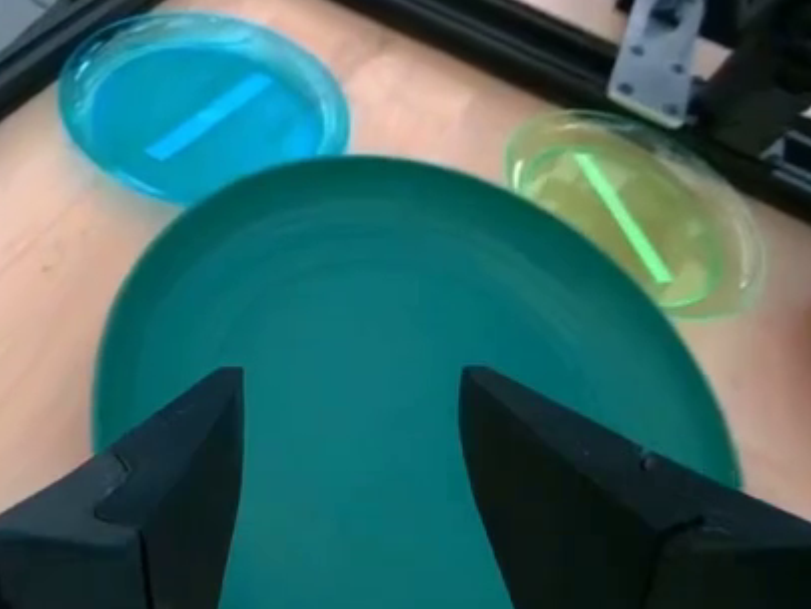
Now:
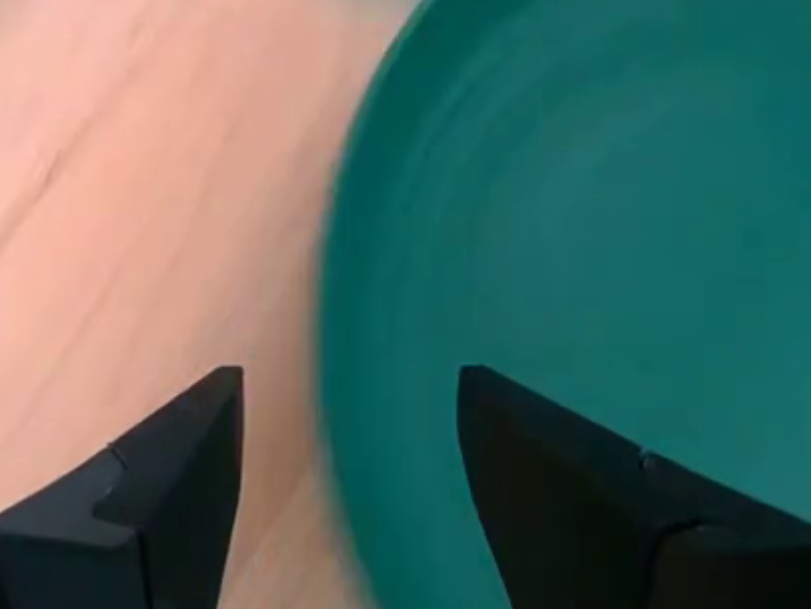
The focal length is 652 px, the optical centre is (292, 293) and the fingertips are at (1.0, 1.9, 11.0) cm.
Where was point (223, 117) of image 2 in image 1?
[55, 301]
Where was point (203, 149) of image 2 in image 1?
[41, 318]
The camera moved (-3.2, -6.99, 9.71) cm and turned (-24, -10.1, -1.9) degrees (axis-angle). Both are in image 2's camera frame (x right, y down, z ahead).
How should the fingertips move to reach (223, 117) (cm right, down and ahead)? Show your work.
Match in image 1: (55, 301)
Lens distortion: small
Corrected for the turn = (55, 301) rotated by (24, 10.1, 1.9) degrees = (170, 12)
Parallax in y = 12 - 117 = -105 px
Pixels from centre = 12 - 293 = -281 px
Depth = (focal length * move down - pixels from centre * move ahead) / parallax = (652 * (-6.99) - (-281) * 9.71) / (-105) = (-4557.48 - (-2728.51)) / (-105) = -1828.97 / (-105) = 17.4 cm
Right of the camera = (x - centre x) * depth / focal length = (223 - 292) * 17.4 / 652 = -1.8 cm
Down from the camera = (y - centre y) * depth / focal length = (117 - 293) * 17.4 / 652 = -4.7 cm
Offset = (right, down, depth) - fingertips = (-1.8, -4.7, 17.4) - (1.0, 1.9, 11.0) = (-2.8, -6.6, 6.4) cm
Between the fingers? no
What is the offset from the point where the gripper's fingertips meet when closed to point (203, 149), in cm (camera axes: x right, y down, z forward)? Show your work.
Match in image 1: (41, 318)
Lens distortion: small
Corrected for the turn = (41, 318) rotated by (24, 10.1, 1.9) degrees = (157, 31)
Parallax in y = 31 - 149 = -118 px
Pixels from centre = 31 - 293 = -262 px
Depth = (focal length * move down - pixels from centre * move ahead) / parallax = (652 * (-6.99) - (-262) * 9.71) / (-118) = (-4557.48 - (-2544.02)) / (-118) = -2013.46 / (-118) = 17.1 cm
Right of the camera = (x - centre x) * depth / focal length = (203 - 292) * 17.1 / 652 = -2.3 cm
Down from the camera = (y - centre y) * depth / focal length = (149 - 293) * 17.1 / 652 = -3.8 cm
Offset = (right, down, depth) - fingertips = (-2.3, -3.8, 17.1) - (1.0, 1.9, 11.0) = (-3.3, -5.7, 6.1) cm
Between the fingers? no
